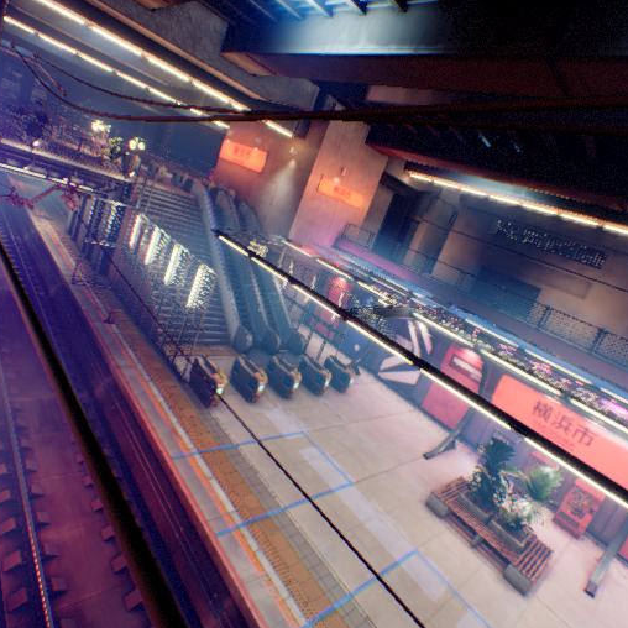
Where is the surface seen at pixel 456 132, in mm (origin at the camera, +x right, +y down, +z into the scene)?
(7880, -9971, 20752)

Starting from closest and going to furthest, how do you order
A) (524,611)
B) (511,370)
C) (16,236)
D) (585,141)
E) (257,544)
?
(511,370) < (257,544) < (524,611) < (585,141) < (16,236)

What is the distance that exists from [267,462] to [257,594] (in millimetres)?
4636

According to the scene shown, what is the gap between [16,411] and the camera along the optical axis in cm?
1423

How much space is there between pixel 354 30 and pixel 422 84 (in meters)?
2.95

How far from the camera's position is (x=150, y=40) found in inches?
733

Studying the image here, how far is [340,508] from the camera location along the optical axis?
43.7 ft

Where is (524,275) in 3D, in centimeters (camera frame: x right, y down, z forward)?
(2157, -403, 3882)

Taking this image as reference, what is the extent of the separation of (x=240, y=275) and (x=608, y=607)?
74.9 feet

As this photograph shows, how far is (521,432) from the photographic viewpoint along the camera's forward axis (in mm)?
6725

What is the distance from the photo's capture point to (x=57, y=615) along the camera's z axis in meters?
9.23

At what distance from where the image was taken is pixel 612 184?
16418 mm

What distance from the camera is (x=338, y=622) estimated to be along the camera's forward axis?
32.0 feet

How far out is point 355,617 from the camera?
32.9ft

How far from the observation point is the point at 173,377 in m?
17.2

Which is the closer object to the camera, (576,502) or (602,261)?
(576,502)

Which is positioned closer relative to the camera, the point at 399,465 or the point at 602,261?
the point at 399,465

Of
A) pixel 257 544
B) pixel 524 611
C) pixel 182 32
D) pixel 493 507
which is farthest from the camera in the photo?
pixel 182 32

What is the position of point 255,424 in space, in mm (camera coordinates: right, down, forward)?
(-2251, 4319, 16048)

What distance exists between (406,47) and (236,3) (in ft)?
31.0

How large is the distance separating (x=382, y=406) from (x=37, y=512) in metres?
15.4

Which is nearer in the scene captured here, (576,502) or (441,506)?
(441,506)

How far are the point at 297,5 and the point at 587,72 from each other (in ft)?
36.6
